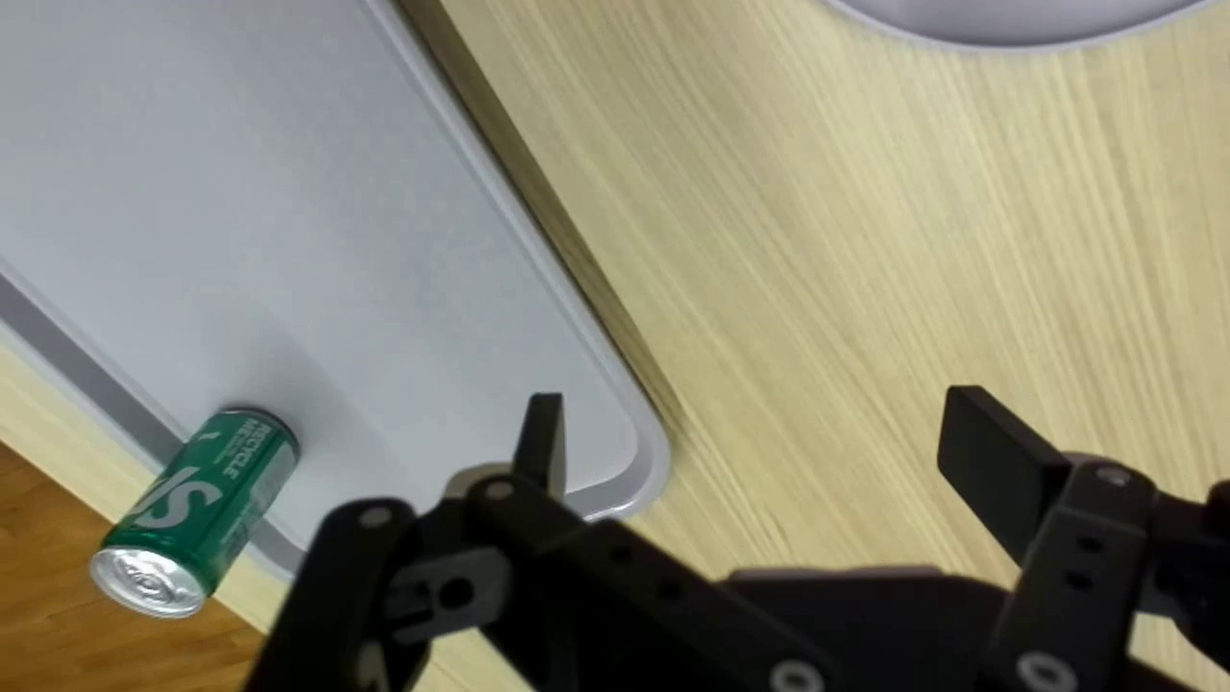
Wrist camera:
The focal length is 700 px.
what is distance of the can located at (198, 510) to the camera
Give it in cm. About 35.2 cm
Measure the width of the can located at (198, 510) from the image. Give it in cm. About 5.6 cm
